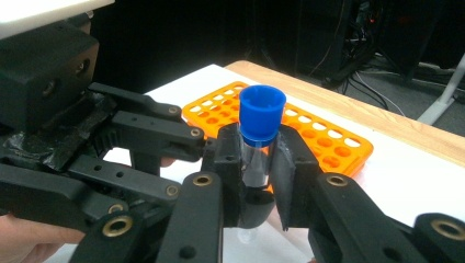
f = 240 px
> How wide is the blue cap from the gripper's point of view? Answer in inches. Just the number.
0.5
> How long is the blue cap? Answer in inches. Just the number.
0.8
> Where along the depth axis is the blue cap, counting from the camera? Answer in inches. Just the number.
3.2
